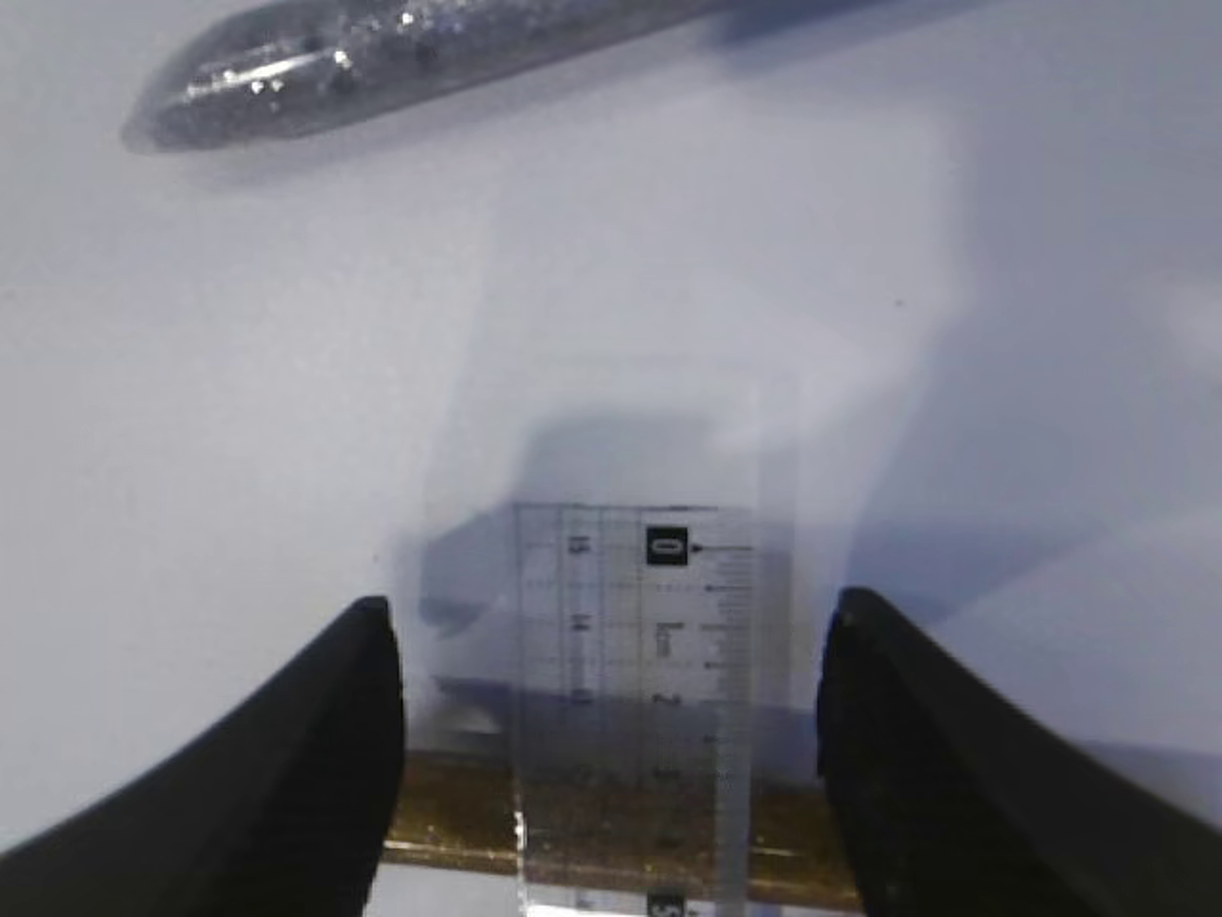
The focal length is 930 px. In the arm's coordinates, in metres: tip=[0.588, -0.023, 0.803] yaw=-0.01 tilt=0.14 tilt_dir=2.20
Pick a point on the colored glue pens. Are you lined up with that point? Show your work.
Colored glue pens: at (575, 812)
Going straight down, the gripper lands at: (605, 618)
Offset right in the image ≈ -0.004 m
Offset up in the image ≈ -0.026 m
Image right, in the arm's axes = (cos(yaw), sin(yaw)) = (cos(-0.01), sin(-0.01)) = (1.000, -0.010)
Image up, in the arm's axes = (-sin(yaw), cos(yaw)) = (0.010, 1.000)
Move = offset right · image right + offset up · image up = -0.004 · (1.000, -0.010) + (-0.026) · (0.010, 1.000) = (-0.004, -0.026) m
New position = tip + move = (0.588, -0.023) + (-0.004, -0.026) = (0.584, -0.049) m
Distance to move = √((-0.004)² + (-0.026)²) = 0.026 m
Lined up (within 0.02 m)? 0.026 ≥ 0.02, so no
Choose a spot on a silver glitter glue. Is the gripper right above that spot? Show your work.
Silver glitter glue: at (403, 58)
Going straight down, the gripper lands at: (605, 618)
Offset right in the image ≈ -0.023 m
Offset up in the image ≈ 0.068 m
Image right, in the arm's axes = (cos(yaw), sin(yaw)) = (cos(-0.01), sin(-0.01)) = (1.000, -0.010)
Image up, in the arm's axes = (-sin(yaw), cos(yaw)) = (0.010, 1.000)
Move = offset right · image right + offset up · image up = -0.023 · (1.000, -0.010) + 0.068 · (0.010, 1.000) = (-0.022, 0.068) m
New position = tip + move = (0.588, -0.023) + (-0.022, 0.068) = (0.566, 0.045) m
Distance to move = √((-0.022)² + 0.068²) = 0.071 m
Lined up (within 0.02 m)? 0.071 ≥ 0.02, so no
